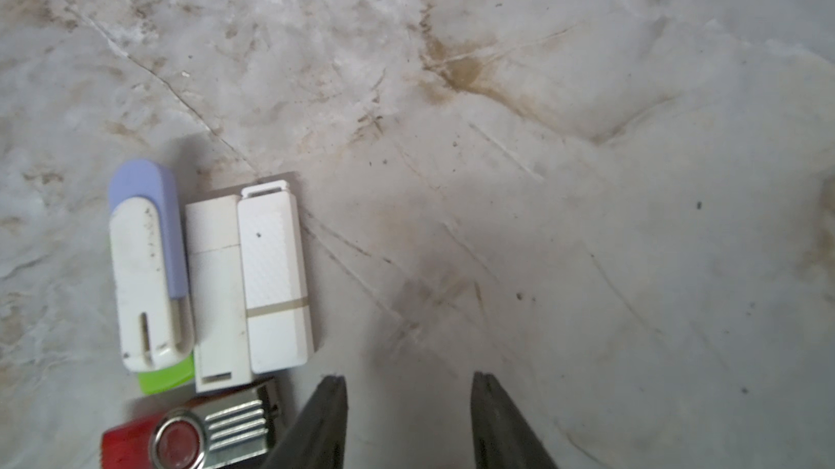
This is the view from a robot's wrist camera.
Give the up/down error between the gripper's forward axis and the red drive, measured in the wrist camera view.
1.9 centimetres down in the tool frame.

Does the red drive appear on the right-hand side relative to the gripper? Yes or no?
No

